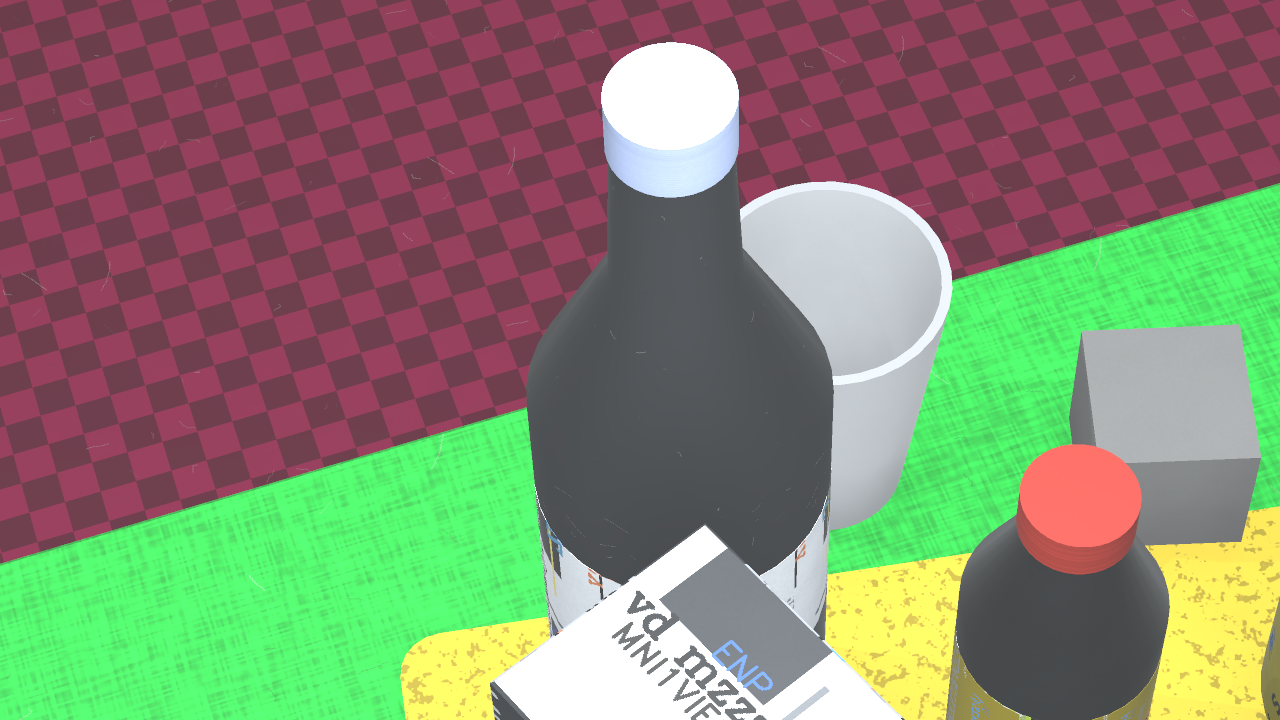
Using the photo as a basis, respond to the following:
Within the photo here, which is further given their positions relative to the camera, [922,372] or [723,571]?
[922,372]

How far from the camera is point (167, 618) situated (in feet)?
3.271

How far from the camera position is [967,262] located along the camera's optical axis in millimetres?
2115

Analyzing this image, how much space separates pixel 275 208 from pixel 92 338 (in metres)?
0.150

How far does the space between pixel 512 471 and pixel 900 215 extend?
0.505 feet

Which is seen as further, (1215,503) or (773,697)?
(1215,503)

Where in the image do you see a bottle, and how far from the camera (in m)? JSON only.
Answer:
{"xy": [1062, 601], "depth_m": 0.824}

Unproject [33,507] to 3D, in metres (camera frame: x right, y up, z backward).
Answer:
(-0.375, -0.091, -2.031)

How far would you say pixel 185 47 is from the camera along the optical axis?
87.99 inches

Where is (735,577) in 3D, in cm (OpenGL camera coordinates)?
(2.2, -4.9, -74.5)

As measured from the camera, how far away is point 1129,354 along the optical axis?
38.60 inches

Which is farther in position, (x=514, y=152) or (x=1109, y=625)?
(x=514, y=152)

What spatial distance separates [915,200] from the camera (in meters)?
2.144

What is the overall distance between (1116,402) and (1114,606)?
6.05 inches

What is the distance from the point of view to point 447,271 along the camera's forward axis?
212.3 cm

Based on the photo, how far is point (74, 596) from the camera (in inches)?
39.46

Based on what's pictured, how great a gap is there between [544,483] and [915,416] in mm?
191

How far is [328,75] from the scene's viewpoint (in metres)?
2.218
